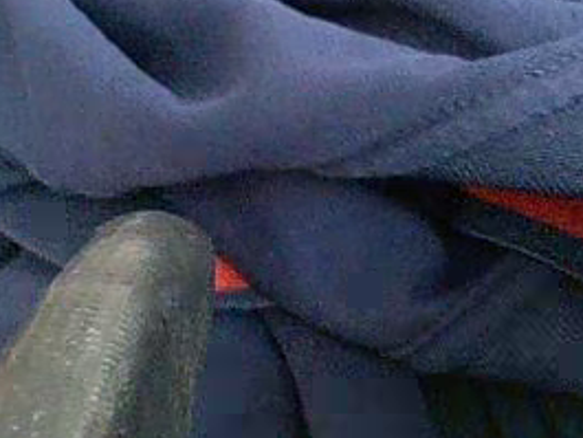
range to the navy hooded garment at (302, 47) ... 5.0 in
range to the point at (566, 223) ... 4.5 in
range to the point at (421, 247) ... 4.9 in
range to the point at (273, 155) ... 4.8 in
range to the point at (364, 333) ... 5.0 in
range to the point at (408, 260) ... 5.0 in
